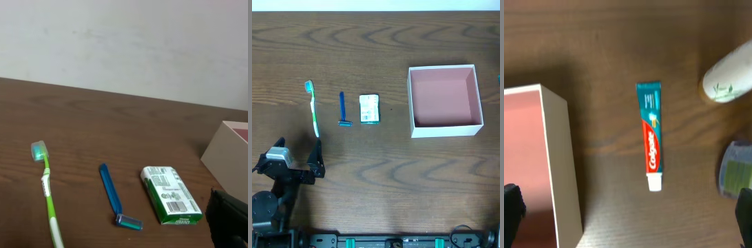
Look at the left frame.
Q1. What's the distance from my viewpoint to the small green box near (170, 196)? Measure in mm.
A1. 302

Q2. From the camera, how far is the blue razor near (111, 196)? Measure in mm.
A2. 308

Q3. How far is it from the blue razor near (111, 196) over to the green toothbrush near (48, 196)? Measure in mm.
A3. 85

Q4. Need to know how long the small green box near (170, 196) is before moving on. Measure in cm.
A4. 8.7

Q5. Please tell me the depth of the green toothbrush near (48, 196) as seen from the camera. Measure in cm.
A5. 28.5

